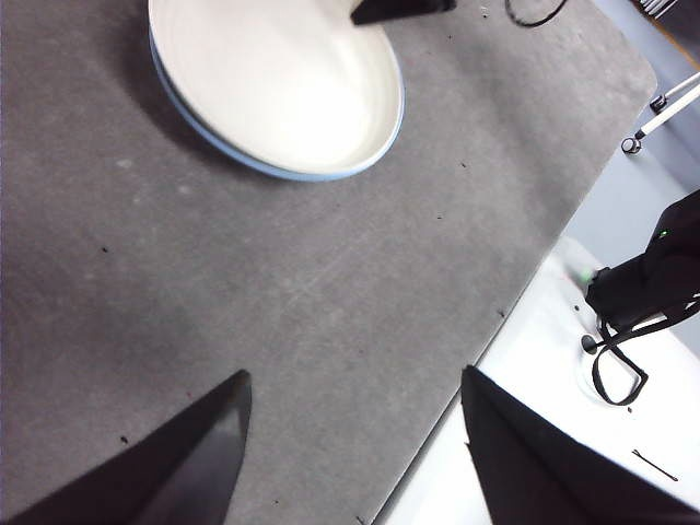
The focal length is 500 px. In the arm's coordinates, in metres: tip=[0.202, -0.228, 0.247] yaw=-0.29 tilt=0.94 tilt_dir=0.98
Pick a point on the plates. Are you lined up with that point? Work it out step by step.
Plates: at (279, 77)
Where the gripper would land if lowered straight down: (222, 484)
Gap right in the image: about 0.001 m
Gap up in the image: about 0.316 m
Image right, in the arm's axes = (cos(yaw), sin(yaw)) = (cos(-0.29), sin(-0.29)) = (0.958, -0.286)
Image up, in the arm's axes = (-sin(yaw), cos(yaw)) = (0.286, 0.958)
Move = gap right * image right + gap up * image up = 0.001 * (0.958, -0.286) + 0.316 * (0.286, 0.958) = (0.091, 0.302) m
New position = tip + move = (0.202, -0.228) + (0.091, 0.302) = (0.293, 0.074) m
Distance to move = sqrt(0.091^2 + 0.302^2) = 0.315 m
Lined up (within 0.02 m)? 0.315 >= 0.02, so no
